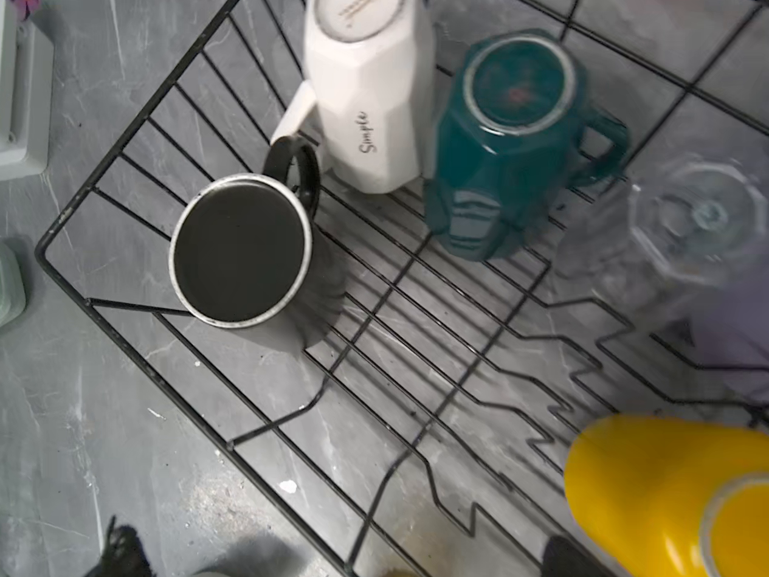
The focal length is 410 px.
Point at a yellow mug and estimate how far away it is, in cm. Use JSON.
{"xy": [722, 515], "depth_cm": 15.6}
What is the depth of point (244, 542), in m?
0.31
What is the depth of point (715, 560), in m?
0.15
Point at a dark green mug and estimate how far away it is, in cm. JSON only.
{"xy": [519, 115], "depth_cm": 18.0}
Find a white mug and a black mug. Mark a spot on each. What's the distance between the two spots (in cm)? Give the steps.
White mug: pixel (369, 44), depth ≈ 20.1 cm
Black mug: pixel (256, 269), depth ≈ 21.0 cm
Offset across the image ≈ 11.8 cm
Depth offset = 21.0 − 20.1 = 0.9 cm
Straight-line distance = √(offset across the image² + depth offset²) = √(11.8² + 0.9²) = 11.8 cm
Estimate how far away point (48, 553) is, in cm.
33.7
